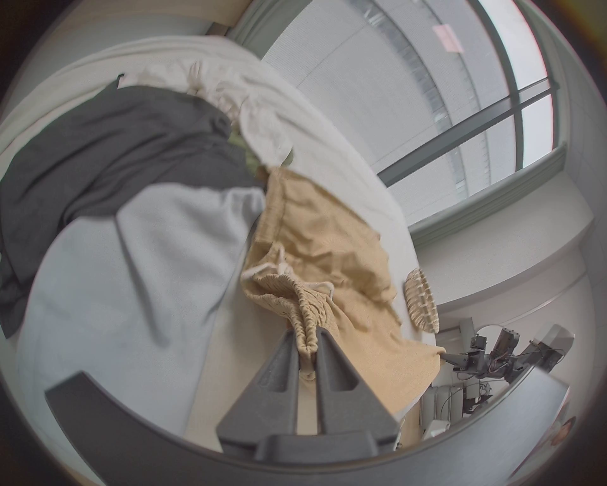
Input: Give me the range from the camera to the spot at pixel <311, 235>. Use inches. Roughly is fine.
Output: 9
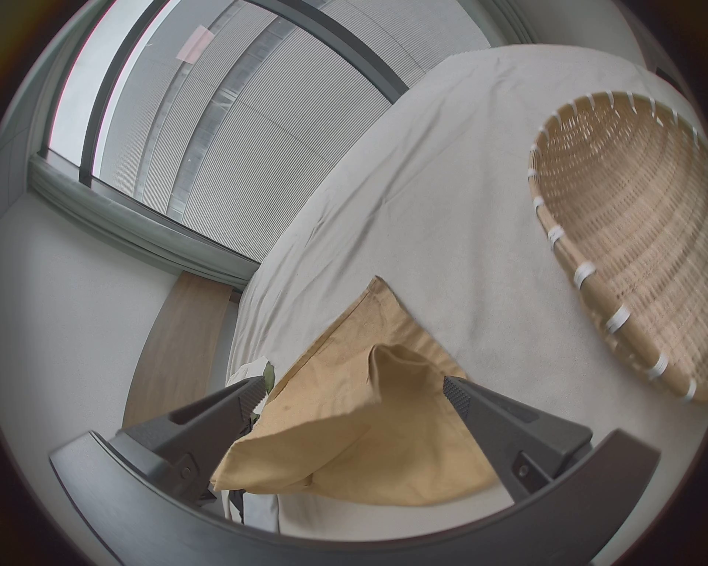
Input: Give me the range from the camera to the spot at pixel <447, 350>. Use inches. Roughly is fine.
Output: 7
